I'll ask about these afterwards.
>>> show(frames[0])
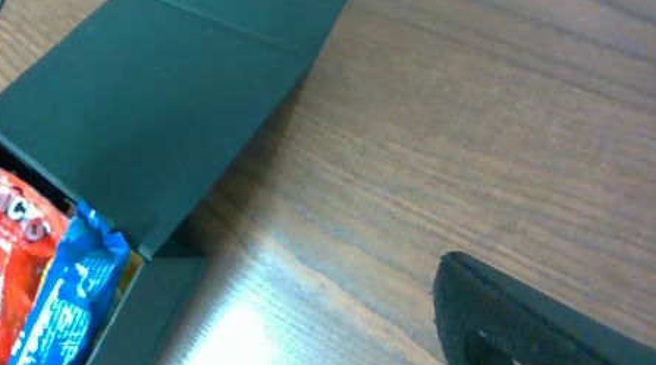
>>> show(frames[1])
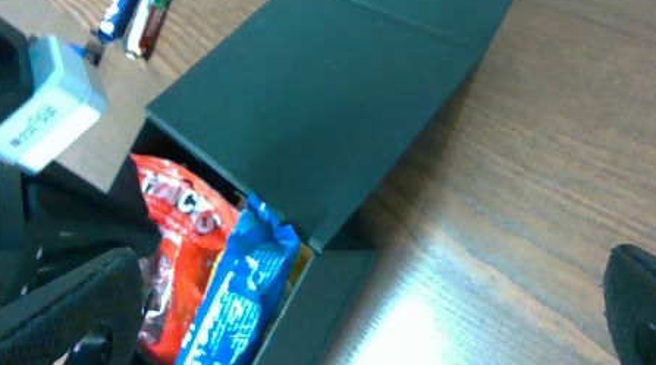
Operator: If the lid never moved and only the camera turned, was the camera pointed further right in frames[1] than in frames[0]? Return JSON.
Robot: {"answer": "no"}
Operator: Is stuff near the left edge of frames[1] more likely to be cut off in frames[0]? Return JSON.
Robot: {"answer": "yes"}
